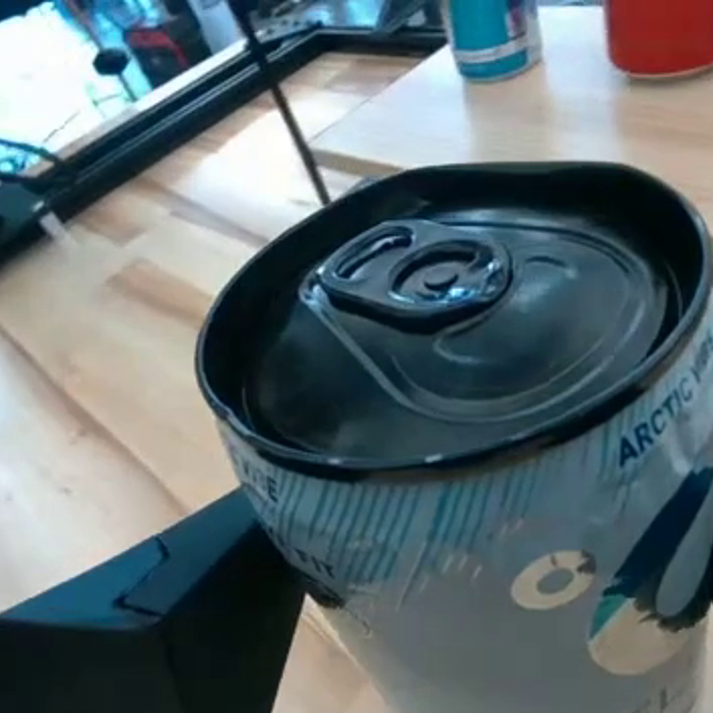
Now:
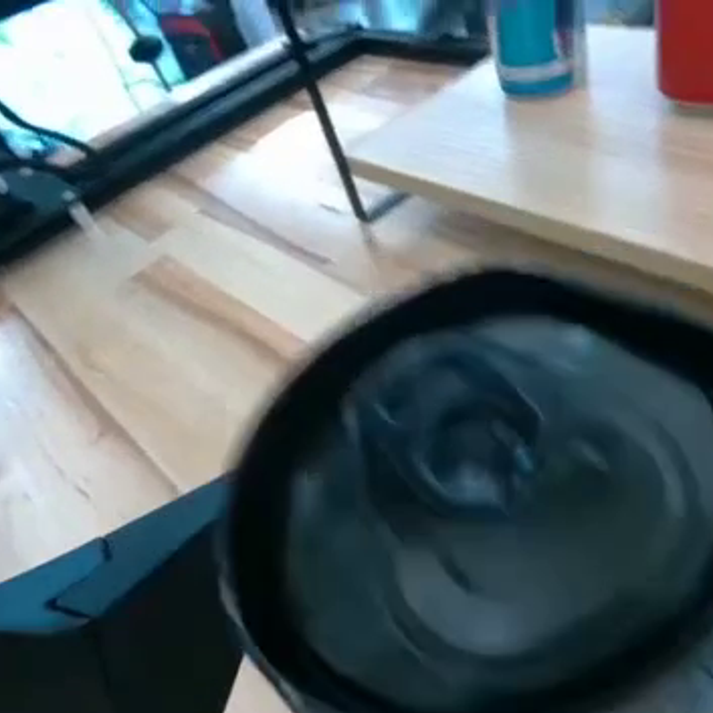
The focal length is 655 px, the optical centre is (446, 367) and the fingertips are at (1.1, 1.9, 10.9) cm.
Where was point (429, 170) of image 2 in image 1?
[394, 156]
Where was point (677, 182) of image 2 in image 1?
[634, 151]
